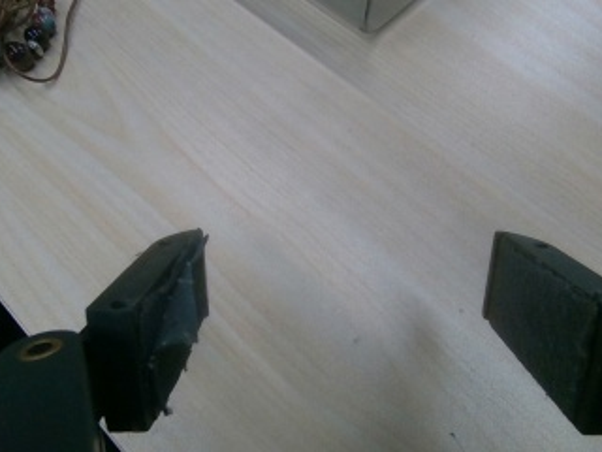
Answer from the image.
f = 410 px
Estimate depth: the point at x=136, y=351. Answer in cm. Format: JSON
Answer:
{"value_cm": 6.5}
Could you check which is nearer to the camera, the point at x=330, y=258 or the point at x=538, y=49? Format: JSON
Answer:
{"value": "point at x=330, y=258"}
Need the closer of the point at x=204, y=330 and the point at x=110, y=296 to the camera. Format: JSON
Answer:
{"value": "point at x=110, y=296"}
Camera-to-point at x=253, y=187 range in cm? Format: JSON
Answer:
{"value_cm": 14.3}
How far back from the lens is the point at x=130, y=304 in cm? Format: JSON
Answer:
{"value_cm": 6.5}
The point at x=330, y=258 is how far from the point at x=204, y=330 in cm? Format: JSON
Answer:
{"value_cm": 4.6}
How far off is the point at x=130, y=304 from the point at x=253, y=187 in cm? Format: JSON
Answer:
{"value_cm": 8.2}
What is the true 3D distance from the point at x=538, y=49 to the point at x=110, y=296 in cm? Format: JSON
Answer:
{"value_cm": 18.8}
